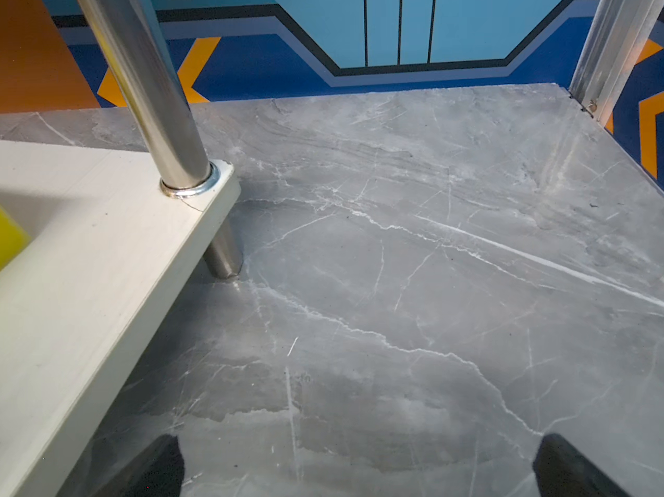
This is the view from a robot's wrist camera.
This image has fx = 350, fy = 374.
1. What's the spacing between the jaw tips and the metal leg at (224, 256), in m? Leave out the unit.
0.159
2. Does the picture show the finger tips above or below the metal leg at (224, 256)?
below
